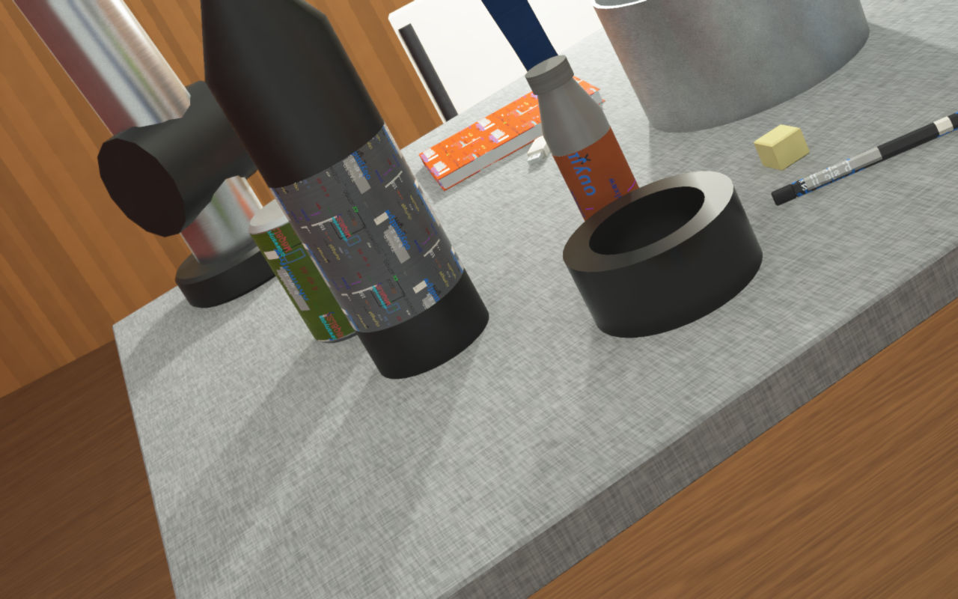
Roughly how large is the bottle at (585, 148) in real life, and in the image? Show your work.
Actual size ~ 10.3 cm
Endpoints: (542, 61), (611, 201)
Size in pixels = sqrt((611 - 542)**2 + (201 - 61)**2) = 156 px
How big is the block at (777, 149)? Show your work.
Actual size ~ 3.3 cm
Endpoints: (761, 160), (802, 134)
Size in pixels = sqrt((802 - 761)**2 + (160 - 134)**2) = 49 px
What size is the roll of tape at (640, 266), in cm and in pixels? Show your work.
Actual size ~ 10.7 cm
Endpoints: (582, 296), (745, 214)
Size in pixels = sqrt((745 - 582)**2 + (296 - 214)**2) = 182 px
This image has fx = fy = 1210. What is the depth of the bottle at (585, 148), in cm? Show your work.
Depth = focal length * actual size / size in pixels = 1210 * 10.3 / 156 = 79.9 cm
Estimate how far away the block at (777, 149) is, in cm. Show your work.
Depth = focal length * actual size / size in pixels = 1210 * 3.3 / 49 = 81.5 cm
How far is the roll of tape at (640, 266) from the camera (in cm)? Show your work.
Depth = focal length * actual size / size in pixels = 1210 * 10.7 / 182 = 71.1 cm
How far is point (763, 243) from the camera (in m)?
0.746
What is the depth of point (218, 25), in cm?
73.9
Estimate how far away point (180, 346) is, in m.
1.123
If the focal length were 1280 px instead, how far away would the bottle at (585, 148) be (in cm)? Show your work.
Depth = focal length * actual size / size in pixels = 1280 * 10.3 / 156 = 84.5 cm
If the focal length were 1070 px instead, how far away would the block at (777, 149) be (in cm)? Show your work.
Depth = focal length * actual size / size in pixels = 1070 * 3.3 / 49 = 72.1 cm
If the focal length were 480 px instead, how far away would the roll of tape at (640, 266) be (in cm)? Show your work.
Depth = focal length * actual size / size in pixels = 480 * 10.7 / 182 = 28.2 cm
